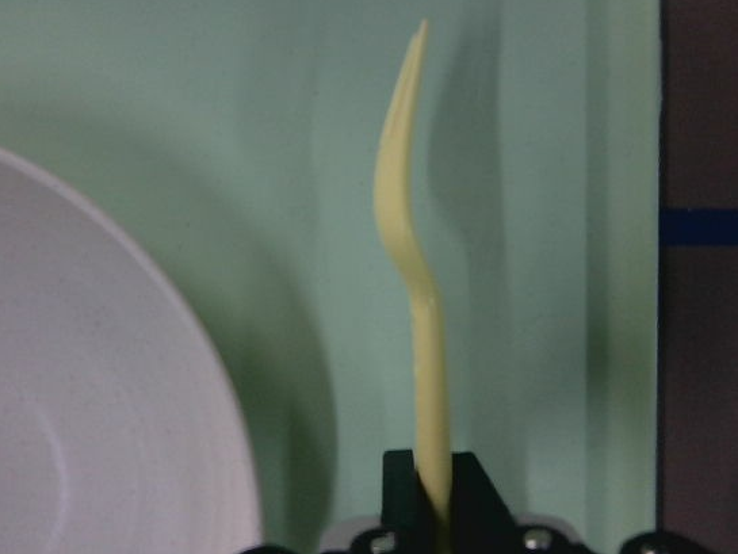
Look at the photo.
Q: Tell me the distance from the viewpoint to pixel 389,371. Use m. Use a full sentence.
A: Seen from the camera, pixel 389,371 lies at a depth of 0.171 m.
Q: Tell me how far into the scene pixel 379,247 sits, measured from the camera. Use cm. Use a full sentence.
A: The distance from the camera to pixel 379,247 is 16.8 cm.
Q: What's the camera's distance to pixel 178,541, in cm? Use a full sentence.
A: The camera is separated from pixel 178,541 by 18.0 cm.
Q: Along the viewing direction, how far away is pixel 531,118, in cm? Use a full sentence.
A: The distance between the lens and pixel 531,118 is 16.1 cm.
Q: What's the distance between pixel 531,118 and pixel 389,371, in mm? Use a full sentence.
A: In the real scene, pixel 531,118 and pixel 389,371 are separated by 77 mm, point to point.
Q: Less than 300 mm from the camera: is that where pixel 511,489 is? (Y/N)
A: Y
